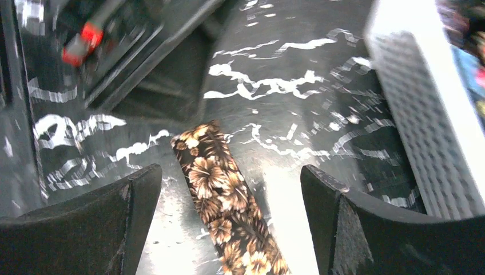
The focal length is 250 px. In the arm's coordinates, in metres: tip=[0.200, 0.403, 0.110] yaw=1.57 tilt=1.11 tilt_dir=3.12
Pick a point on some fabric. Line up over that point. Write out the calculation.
Fabric: pixel (225, 201)
Spot straight below the gripper: (230, 176)
Error right in the picture ≈ -0.004 m
Error up in the picture ≈ -0.019 m
Picture right, in the arm's axes = (cos(yaw), sin(yaw)) = (cos(1.57), sin(1.57)) = (0.001, 1.000)
Picture up, in the arm's axes = (-sin(yaw), cos(yaw)) = (-1.000, 0.001)
Move = error right * picture right + error up * picture up = -0.004 * (0.001, 1.000) + (-0.019) * (-1.000, 0.001) = (0.019, -0.004) m
Goal = tip + move = (0.200, 0.403) + (0.019, -0.004) = (0.219, 0.399) m
Length of the move = sqrt(0.019^2 + (-0.004)^2) = 0.019 m
Lined up to begin with (within 0.02 m)? 0.019 < 0.02, so yes
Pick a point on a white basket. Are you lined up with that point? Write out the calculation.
White basket: pixel (408, 45)
Spot straight below the gripper: (230, 176)
Error right in the picture ≈ 0.137 m
Error up in the picture ≈ 0.095 m
Picture right, in the arm's axes = (cos(yaw), sin(yaw)) = (cos(1.57), sin(1.57)) = (0.001, 1.000)
Picture up, in the arm's axes = (-sin(yaw), cos(yaw)) = (-1.000, 0.001)
Move = error right * picture right + error up * picture up = 0.137 * (0.001, 1.000) + 0.095 * (-1.000, 0.001) = (-0.095, 0.137) m
Goal = tip + move = (0.200, 0.403) + (-0.095, 0.137) = (0.105, 0.540) m
Length of the move = sqrt((-0.095)^2 + 0.137^2) = 0.167 m
Lined up (within 0.02 m)? 0.167 >= 0.02, so no
